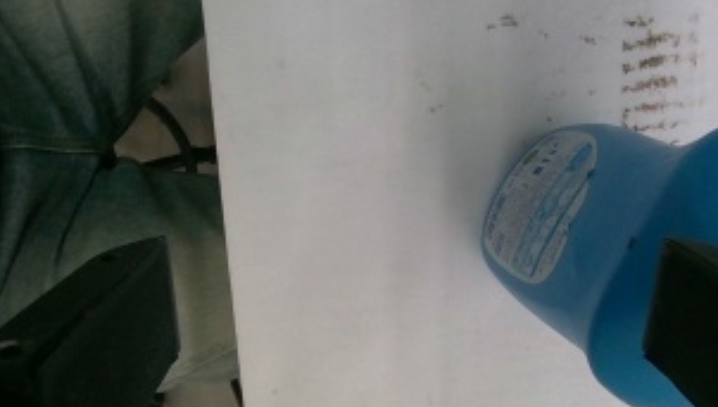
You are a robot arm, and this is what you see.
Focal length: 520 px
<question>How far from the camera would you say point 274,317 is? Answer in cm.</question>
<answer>I'd say 30.2 cm.</answer>
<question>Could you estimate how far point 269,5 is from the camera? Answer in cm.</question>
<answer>That's 28.0 cm.</answer>
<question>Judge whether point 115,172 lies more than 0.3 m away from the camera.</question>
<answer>Yes.</answer>
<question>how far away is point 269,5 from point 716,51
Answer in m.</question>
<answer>0.238 m</answer>
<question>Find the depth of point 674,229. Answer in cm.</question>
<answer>Maybe 13.3 cm.</answer>
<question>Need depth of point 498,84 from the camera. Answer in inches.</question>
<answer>It's about 11.0 in away.</answer>
